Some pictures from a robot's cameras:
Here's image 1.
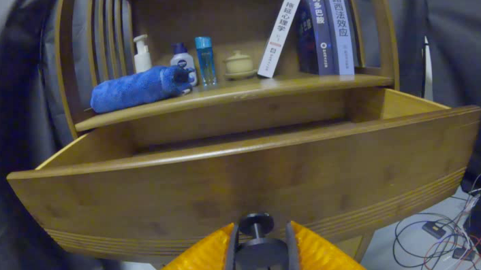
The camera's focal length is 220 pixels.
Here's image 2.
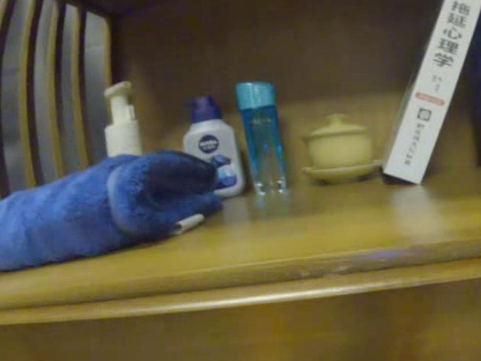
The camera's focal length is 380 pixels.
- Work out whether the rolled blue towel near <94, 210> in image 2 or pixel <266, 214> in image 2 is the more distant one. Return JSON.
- {"estimate": "pixel <266, 214> in image 2"}
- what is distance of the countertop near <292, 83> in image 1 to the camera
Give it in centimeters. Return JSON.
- {"estimate_cm": 33.1}
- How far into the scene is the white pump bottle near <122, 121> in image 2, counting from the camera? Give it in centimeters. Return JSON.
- {"estimate_cm": 44.2}
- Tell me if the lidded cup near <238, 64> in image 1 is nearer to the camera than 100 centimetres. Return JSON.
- {"estimate": true}
